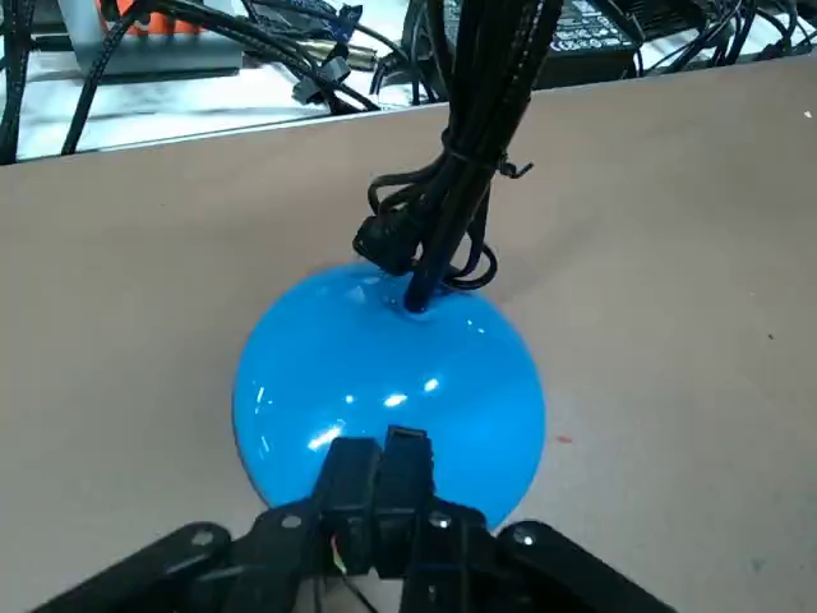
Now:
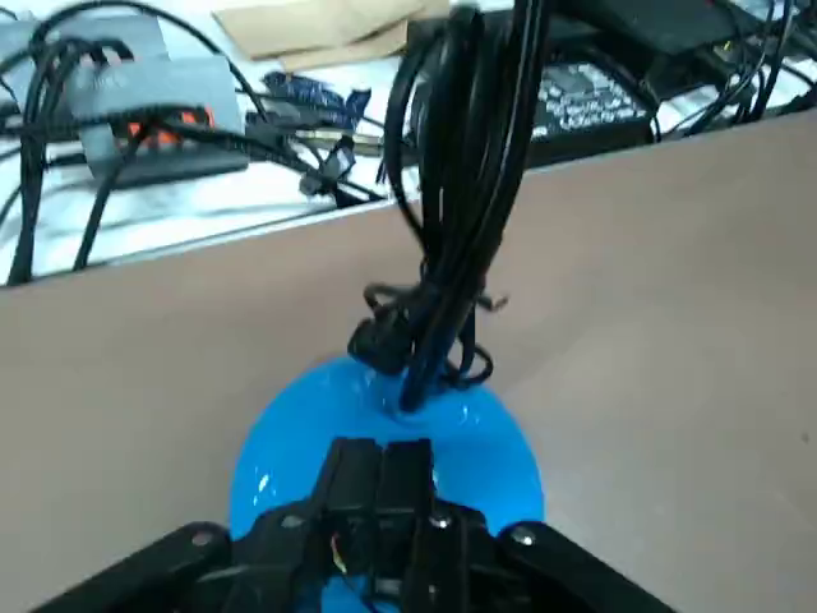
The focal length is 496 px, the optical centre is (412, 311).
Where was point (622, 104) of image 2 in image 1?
[609, 33]
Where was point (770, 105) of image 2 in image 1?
[743, 52]
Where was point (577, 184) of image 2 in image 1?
[565, 108]
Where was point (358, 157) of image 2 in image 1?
[351, 69]
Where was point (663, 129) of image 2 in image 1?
[645, 66]
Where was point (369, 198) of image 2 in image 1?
[365, 108]
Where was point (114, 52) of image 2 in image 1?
out of view
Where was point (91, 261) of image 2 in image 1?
[79, 149]
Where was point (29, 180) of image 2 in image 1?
[14, 50]
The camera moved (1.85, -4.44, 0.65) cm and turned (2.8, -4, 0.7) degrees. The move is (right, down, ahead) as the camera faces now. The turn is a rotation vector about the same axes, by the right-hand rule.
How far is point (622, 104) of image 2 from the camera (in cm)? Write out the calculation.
Match in image 1: (609, 33)
Lens distortion: small
Without the rotation = (609, 33) rotated by (-2.8, 4, -0.7) degrees = (641, 54)
Shift in y = 54 - 104 = -50 px
Pixels from centre = 54 - 311 = -257 px
Depth = (focal length * move down - pixels from centre * move ahead) / shift = (496 * (-4.44) - (-257) * 0.65) / (-50) = (-2202.24 - (-167.05)) / (-50) = -2035.19 / (-50) = 40.7 cm
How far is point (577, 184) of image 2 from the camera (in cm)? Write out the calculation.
Match in image 1: (565, 108)
Lens distortion: small
Without the rotation = (565, 108) rotated by (-2.8, 4, -0.7) degrees = (598, 129)
Shift in y = 129 - 184 = -55 px
Pixels from centre = 129 - 311 = -182 px
Depth = (focal length * move down - pixels from centre * move ahead) / shift = (496 * (-4.44) - (-182) * 0.65) / (-55) = (-2202.24 - (-118.3)) / (-55) = -2083.94 / (-55) = 37.9 cm
